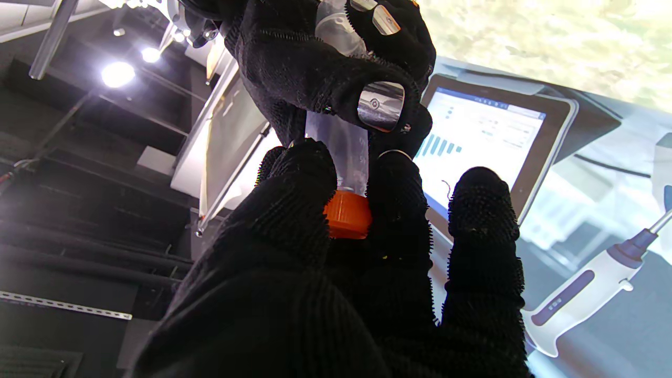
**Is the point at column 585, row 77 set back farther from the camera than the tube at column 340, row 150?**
Yep

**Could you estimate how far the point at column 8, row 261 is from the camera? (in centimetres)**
~215.5 centimetres

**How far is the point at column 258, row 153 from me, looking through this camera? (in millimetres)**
~1429 millimetres

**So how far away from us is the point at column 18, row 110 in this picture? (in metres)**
~3.044 metres

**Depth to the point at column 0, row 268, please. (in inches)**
~82.3 inches

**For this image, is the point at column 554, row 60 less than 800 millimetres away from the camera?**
Yep

